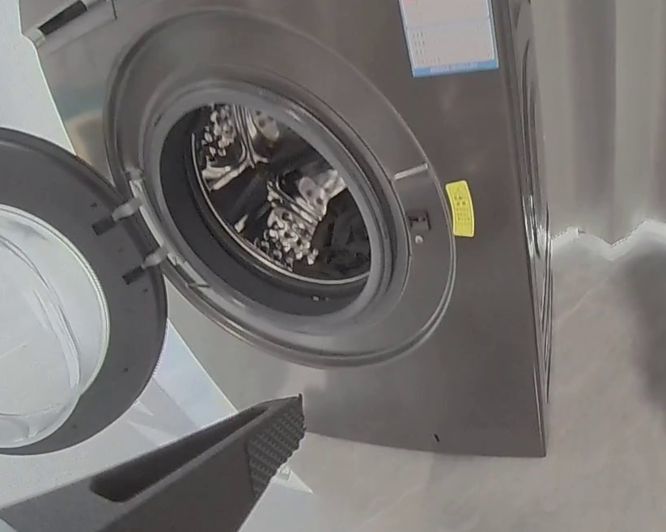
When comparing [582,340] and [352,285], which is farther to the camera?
[582,340]

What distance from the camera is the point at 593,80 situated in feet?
2.191

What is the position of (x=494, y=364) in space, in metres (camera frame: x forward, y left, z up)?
(0.469, -0.181, -0.120)

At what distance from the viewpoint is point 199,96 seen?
408 mm

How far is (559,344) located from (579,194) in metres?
0.374

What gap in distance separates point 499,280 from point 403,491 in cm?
45.2

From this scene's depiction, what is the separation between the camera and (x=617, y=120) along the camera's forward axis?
668 millimetres

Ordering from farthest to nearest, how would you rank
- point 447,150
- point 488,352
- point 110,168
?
1. point 110,168
2. point 488,352
3. point 447,150

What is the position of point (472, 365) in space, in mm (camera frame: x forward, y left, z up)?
(486, -160, -123)

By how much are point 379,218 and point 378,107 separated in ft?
0.369

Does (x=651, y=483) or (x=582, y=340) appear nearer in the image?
(x=651, y=483)

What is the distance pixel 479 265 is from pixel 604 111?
58.6cm

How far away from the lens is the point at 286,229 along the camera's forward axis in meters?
0.832

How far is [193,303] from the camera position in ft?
2.180

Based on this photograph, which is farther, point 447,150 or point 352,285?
point 352,285

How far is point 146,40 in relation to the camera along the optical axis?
0.399m

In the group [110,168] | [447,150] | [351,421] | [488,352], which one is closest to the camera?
[447,150]

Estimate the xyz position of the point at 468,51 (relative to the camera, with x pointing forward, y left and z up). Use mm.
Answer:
(264, -90, 153)

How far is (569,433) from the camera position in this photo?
0.610 meters

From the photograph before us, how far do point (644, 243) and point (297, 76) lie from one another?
0.942 meters

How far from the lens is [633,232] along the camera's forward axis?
85.3 centimetres

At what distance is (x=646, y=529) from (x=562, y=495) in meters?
0.134

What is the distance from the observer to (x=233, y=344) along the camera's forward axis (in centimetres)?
68.5
